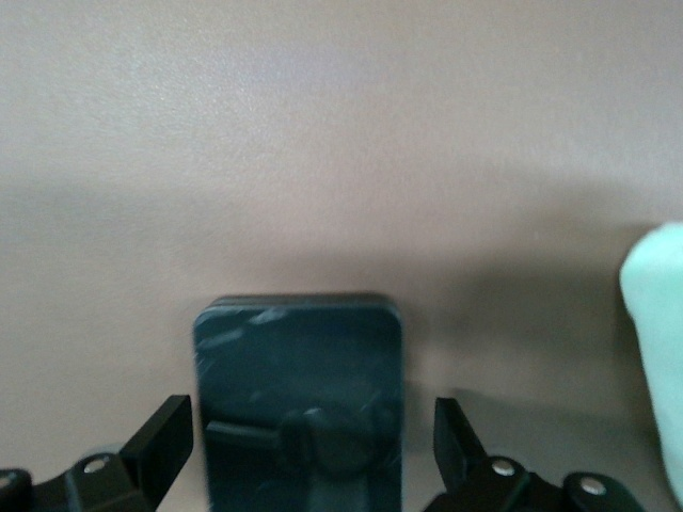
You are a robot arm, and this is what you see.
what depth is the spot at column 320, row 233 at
Looks like 14.9 centimetres.
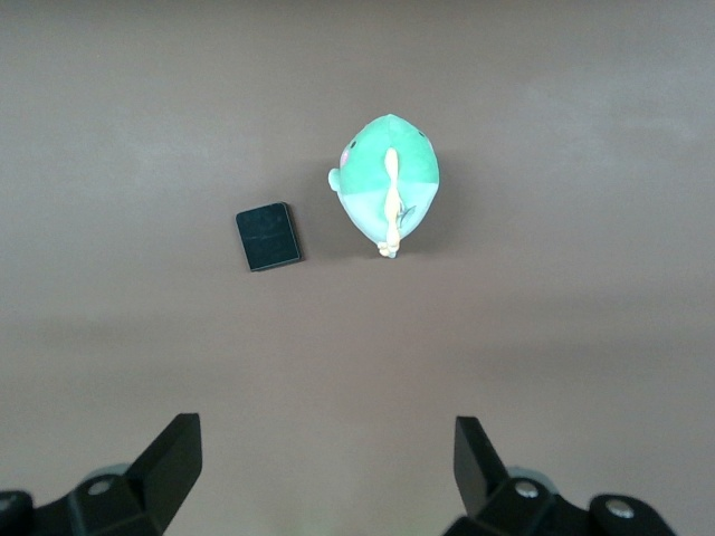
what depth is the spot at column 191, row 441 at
Looks like 14.5 centimetres.
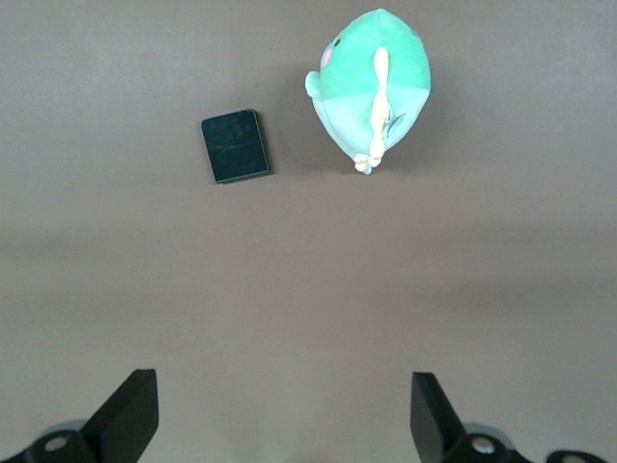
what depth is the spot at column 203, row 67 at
Looks like 54.4 centimetres.
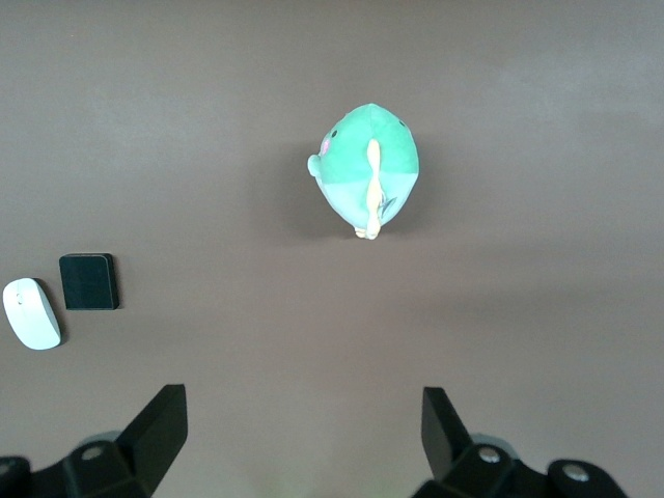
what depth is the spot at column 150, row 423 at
Looks like 12.1 centimetres.
